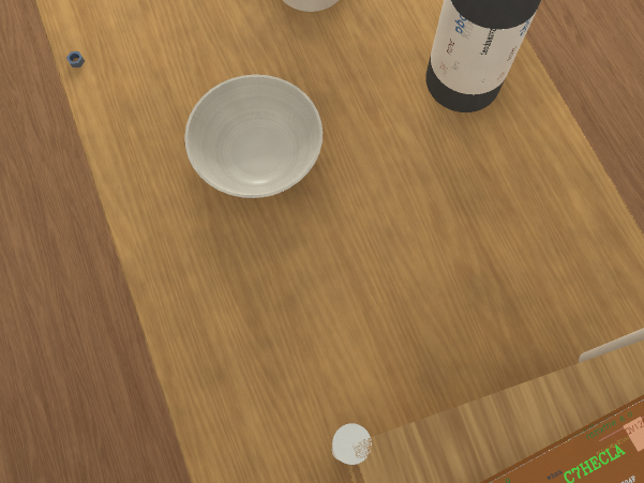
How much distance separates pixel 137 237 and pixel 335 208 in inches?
8.37

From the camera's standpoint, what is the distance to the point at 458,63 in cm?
66.4

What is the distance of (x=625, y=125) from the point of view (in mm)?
1406

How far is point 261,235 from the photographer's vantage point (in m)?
0.702

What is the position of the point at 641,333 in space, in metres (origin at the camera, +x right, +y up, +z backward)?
(0.258, -0.075, -0.522)

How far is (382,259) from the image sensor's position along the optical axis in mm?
691

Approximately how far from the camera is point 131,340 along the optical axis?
1.276 m

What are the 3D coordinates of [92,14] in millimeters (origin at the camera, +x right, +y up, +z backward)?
(-274, 272, -791)

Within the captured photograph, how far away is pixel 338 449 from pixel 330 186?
1.361 ft

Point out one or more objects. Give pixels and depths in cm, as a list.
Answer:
- bowl (253, 136): 73.4 cm

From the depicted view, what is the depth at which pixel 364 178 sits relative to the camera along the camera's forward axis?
721 mm

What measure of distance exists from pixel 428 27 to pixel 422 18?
1.4cm

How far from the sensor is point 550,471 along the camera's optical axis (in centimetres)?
31.5

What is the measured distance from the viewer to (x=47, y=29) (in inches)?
30.91
